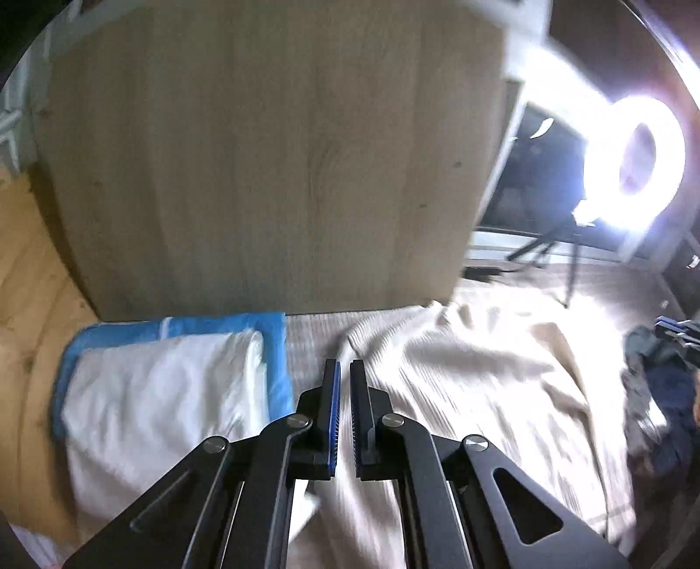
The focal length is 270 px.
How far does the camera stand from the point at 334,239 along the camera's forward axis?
0.33 metres

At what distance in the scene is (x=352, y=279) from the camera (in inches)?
14.68

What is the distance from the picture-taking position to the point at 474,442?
0.201ft

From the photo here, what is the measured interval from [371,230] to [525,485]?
317mm

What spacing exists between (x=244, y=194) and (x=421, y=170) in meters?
0.20

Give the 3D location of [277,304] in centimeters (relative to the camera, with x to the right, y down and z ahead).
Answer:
(-9.9, 1.2, 37.3)

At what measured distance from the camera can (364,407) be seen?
0.276 ft

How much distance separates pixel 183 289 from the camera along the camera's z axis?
0.33m

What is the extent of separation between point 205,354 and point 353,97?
309 mm

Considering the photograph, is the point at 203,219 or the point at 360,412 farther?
the point at 203,219

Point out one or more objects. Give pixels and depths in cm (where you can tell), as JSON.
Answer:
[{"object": "white folded garment", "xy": [162, 394], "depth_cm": 20.3}, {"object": "pale wooden panel", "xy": [271, 158], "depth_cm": 25.3}, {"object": "blue folded garment", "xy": [184, 326]}]

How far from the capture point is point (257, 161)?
25.1cm

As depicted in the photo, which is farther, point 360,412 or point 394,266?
point 394,266

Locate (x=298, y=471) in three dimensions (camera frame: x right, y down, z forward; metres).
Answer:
(-0.014, 0.050, 0.064)

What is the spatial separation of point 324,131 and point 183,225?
201mm

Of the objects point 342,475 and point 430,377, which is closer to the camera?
point 342,475

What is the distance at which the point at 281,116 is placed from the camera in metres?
0.23

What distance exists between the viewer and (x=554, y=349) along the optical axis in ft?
1.23
